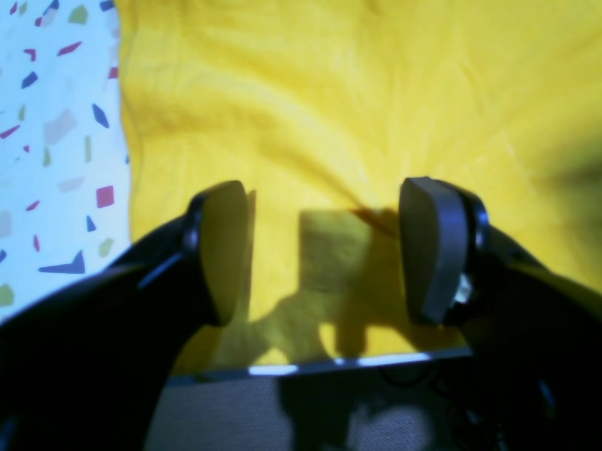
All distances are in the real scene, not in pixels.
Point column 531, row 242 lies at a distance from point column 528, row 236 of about 0.002 meters.
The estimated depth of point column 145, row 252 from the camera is 0.079 meters.
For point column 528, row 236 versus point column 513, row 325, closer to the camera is point column 513, row 325.
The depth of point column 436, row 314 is 0.078 meters.
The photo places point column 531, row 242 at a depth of 0.115 meters.
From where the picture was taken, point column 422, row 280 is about 0.081 meters away.
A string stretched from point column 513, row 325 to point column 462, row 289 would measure 0.013 meters.
